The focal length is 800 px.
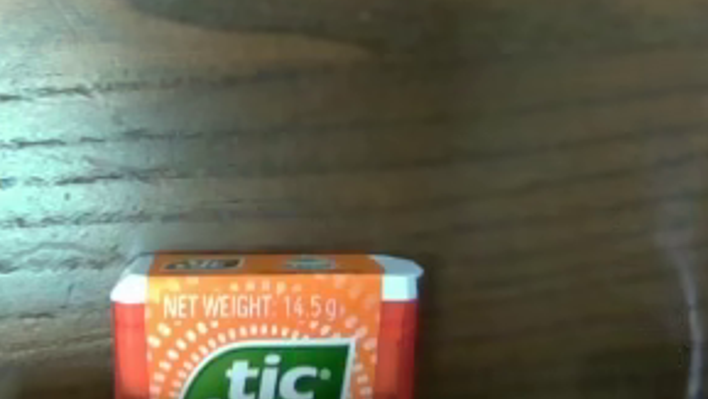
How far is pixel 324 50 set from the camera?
0.372 feet

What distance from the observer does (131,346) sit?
9.7cm

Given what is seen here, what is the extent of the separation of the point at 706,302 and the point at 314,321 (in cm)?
6.7

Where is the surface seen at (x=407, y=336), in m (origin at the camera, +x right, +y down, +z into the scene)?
(0.007, 0.018, 0.104)

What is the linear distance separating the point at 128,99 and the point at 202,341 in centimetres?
3.5

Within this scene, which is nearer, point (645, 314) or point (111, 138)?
point (111, 138)

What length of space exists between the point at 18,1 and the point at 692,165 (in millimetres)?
103

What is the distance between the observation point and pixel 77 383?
0.110 m

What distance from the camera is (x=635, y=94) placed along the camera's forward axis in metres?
0.125

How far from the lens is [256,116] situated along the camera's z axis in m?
0.112

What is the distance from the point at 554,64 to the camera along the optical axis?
121 millimetres

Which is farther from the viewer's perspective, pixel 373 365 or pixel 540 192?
pixel 540 192

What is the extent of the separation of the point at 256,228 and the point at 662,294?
6.5 cm

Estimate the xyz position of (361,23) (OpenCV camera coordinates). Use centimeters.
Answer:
(0.1, -2.5, 11.4)

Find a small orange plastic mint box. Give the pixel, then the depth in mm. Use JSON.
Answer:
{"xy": [265, 351], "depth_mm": 99}

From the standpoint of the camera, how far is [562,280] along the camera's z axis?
0.125 metres

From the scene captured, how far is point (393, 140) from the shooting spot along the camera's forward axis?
117mm
